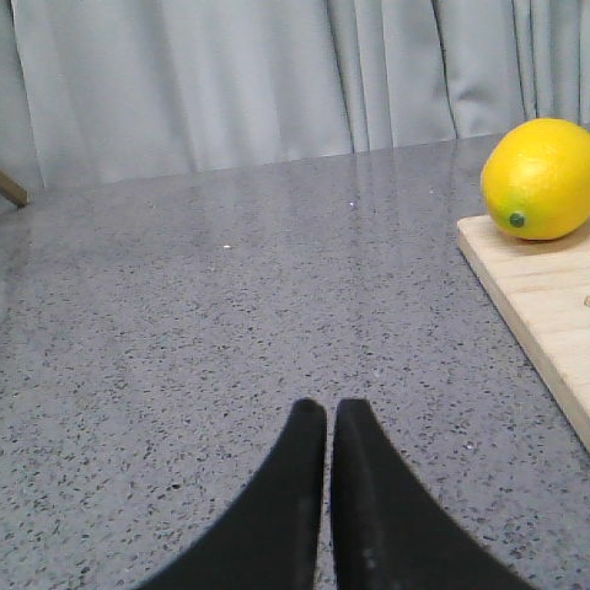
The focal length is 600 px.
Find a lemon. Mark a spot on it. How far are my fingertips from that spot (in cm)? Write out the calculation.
Where the fingertips would meet: pixel (329, 442), depth ≈ 11.6 cm
Lemon: pixel (542, 177), depth ≈ 32.6 cm
Ahead = object depth − fingertip depth = 32.6 − 11.6 = 21.0 cm
Right of the fingertips ≈ 11.3 cm
Down from the fingertips ≈ -8.3 cm
Total distance = √(ahead² + right² + down²) = √(21.0² + 11.3² + (-8.3)²) = 25.3 cm
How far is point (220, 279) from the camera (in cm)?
41.8
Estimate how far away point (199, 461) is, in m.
0.247
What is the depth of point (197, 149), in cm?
72.3
